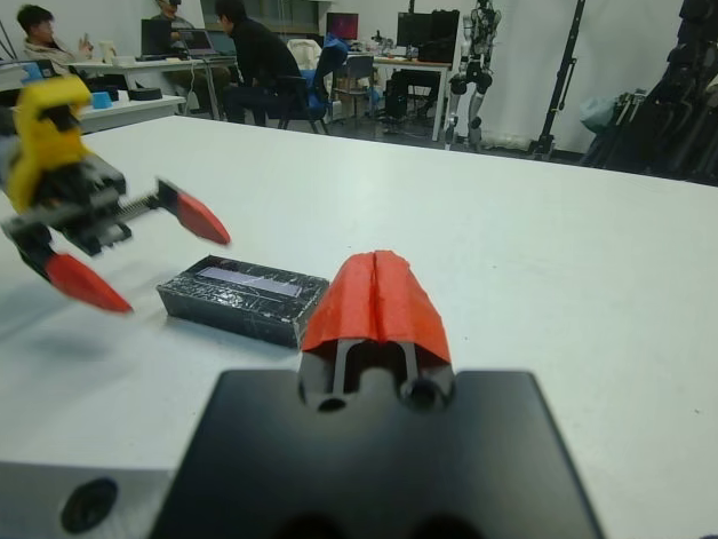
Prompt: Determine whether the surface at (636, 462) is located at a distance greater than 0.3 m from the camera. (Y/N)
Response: N

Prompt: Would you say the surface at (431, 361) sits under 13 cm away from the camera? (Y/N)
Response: Y

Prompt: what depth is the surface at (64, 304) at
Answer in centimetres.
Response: 28.2 cm

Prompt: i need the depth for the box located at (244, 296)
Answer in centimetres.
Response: 25.5 cm

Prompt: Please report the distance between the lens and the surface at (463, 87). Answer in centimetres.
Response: 274.3 cm

